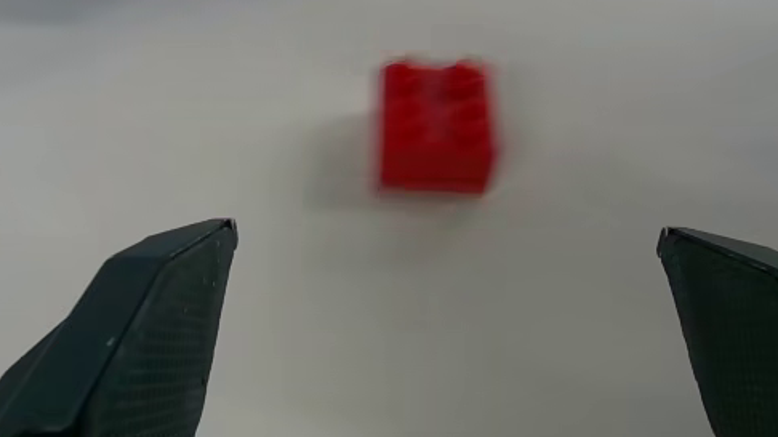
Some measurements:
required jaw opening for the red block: 3.1 cm
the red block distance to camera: 17.4 cm
